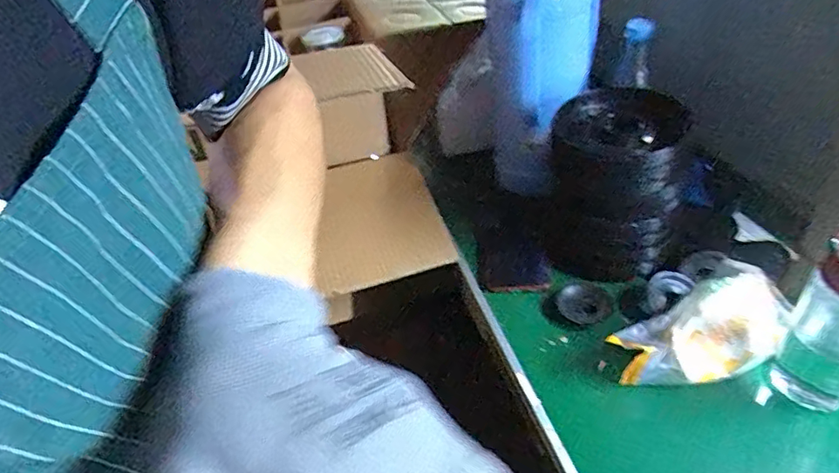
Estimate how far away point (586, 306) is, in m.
0.596
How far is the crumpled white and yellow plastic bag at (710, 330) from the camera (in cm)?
54.1
